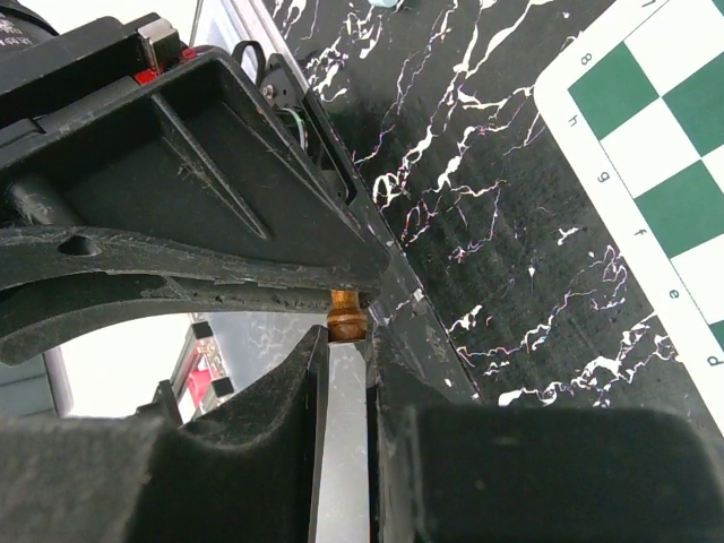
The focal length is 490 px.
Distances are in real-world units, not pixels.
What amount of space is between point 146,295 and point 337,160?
34.4 cm

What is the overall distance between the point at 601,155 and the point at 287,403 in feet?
0.826

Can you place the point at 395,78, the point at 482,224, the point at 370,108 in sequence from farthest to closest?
the point at 370,108, the point at 395,78, the point at 482,224

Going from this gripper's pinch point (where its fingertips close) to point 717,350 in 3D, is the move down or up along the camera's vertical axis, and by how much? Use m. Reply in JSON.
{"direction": "down", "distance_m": 0.020}

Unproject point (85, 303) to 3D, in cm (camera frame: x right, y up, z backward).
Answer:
(-8.4, -1.0, -14.9)

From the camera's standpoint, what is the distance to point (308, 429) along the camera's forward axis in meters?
0.088

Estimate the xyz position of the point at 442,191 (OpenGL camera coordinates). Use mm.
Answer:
(61, 60, -370)

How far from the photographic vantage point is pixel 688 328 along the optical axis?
0.810 ft

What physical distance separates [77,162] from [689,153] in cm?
25.9

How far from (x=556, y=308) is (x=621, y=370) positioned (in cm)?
5.3

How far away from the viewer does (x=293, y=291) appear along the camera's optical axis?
6.18 inches

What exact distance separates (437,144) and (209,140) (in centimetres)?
25.2

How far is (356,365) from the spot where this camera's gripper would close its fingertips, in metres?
0.358

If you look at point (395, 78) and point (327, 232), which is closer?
point (327, 232)

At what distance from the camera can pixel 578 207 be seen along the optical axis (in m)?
0.286

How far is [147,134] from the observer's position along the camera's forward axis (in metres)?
0.137

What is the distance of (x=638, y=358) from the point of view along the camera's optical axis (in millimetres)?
271

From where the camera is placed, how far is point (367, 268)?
0.138m

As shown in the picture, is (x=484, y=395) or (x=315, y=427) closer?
(x=315, y=427)

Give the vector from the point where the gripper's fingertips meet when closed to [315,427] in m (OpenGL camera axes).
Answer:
(-0.005, -0.012, 0.052)

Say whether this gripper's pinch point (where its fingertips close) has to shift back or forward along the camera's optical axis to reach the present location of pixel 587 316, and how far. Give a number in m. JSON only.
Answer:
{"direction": "forward", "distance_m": 0.142}

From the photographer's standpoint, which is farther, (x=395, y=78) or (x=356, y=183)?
(x=356, y=183)

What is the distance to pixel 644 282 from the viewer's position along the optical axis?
0.857ft

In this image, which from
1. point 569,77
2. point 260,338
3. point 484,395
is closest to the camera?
point 569,77

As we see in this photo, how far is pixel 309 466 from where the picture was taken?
9.1cm

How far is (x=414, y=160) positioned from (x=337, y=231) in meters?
0.266

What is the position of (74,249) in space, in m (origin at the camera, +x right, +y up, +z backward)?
(-0.071, 0.005, -0.121)
